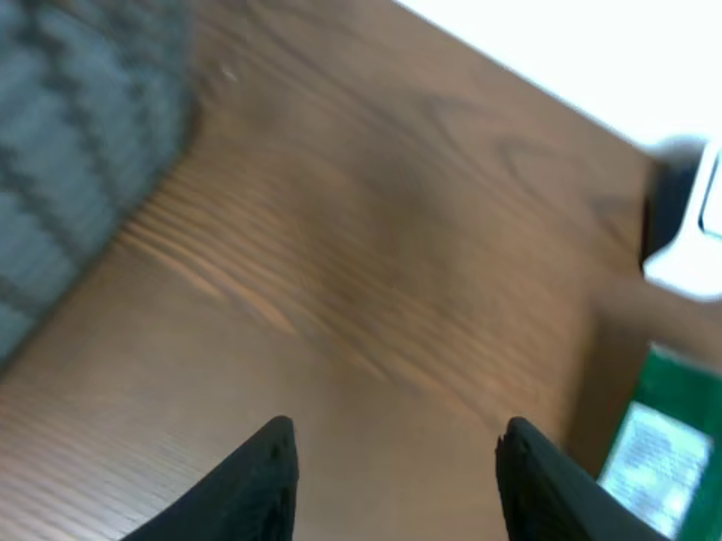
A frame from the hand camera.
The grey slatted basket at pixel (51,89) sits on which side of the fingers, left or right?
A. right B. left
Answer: B
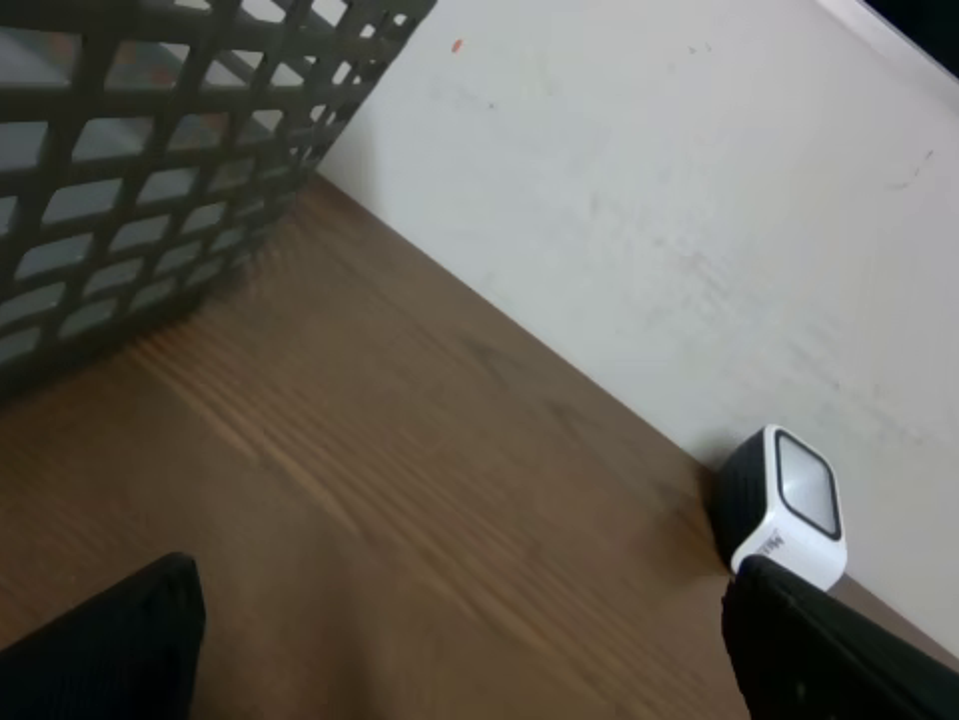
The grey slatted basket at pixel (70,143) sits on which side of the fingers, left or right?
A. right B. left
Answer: B
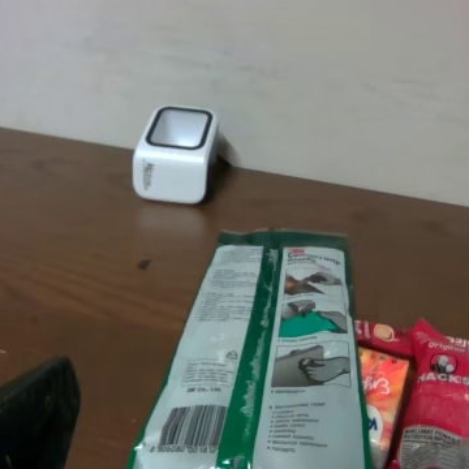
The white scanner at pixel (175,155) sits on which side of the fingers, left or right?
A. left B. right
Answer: A
